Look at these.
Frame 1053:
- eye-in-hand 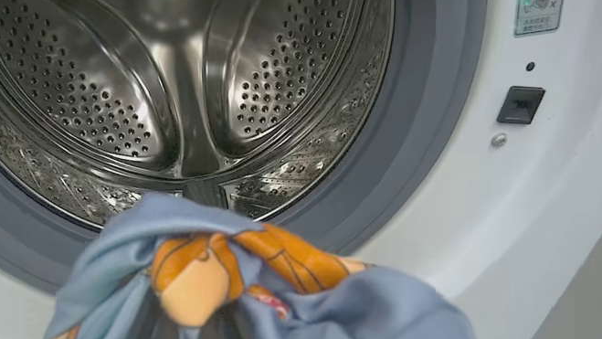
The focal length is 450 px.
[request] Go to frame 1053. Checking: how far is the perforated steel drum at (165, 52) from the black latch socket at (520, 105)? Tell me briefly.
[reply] Estimated: 15.8 inches.
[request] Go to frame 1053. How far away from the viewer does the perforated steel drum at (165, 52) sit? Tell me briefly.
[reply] Around 21.4 inches.
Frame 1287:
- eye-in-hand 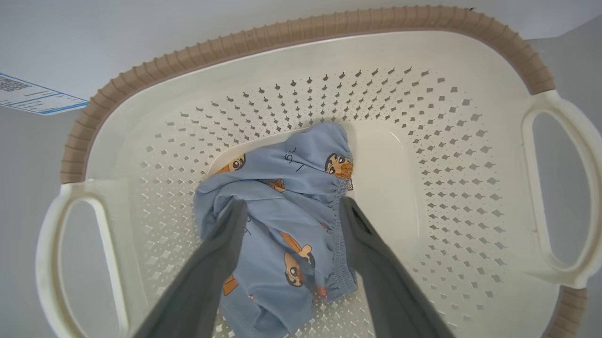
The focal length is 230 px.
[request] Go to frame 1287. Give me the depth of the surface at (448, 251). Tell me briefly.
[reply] It's roughly 8.2 inches from the lens.
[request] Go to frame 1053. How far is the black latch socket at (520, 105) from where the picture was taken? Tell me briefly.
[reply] I'd say 11.1 inches.
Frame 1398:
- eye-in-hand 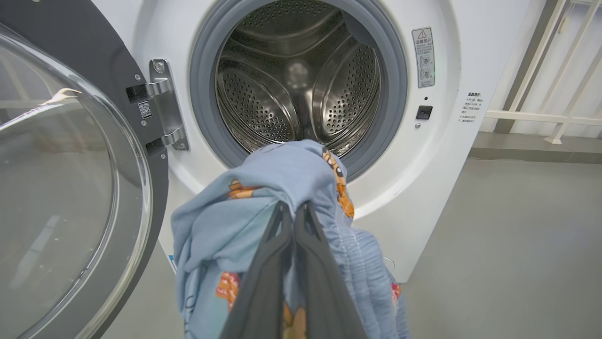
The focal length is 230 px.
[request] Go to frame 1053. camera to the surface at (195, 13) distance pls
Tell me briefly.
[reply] It's roughly 21.0 inches from the lens.
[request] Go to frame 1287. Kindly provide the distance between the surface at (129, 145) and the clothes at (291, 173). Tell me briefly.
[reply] It's about 5.0 inches.
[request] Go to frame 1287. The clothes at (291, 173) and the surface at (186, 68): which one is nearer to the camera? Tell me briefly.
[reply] The surface at (186, 68) is nearer the lens.
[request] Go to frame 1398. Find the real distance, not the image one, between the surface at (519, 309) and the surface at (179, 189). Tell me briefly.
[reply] About 31.4 inches.
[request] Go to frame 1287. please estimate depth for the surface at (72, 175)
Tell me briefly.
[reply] The depth is 5.1 inches.
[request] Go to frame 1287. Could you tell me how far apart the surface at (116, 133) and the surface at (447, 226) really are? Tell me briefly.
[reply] Roughly 10.7 inches in a straight line.
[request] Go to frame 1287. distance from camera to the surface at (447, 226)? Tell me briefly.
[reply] Close to 8.3 inches.
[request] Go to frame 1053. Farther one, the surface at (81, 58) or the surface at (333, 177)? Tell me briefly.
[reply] The surface at (81, 58) is the more distant one.
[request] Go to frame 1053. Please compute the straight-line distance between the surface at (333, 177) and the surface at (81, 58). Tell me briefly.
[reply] I get 14.8 inches.
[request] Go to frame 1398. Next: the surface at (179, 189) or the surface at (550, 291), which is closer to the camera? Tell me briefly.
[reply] It's the surface at (179, 189).
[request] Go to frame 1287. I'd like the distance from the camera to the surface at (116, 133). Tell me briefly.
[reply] Maybe 5.3 inches.
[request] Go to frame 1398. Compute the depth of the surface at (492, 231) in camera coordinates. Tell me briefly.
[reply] Somewhere near 28.5 inches.
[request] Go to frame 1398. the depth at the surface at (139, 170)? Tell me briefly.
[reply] Close to 8.2 inches.
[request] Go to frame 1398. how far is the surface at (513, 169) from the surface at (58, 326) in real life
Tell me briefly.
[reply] 59.6 inches
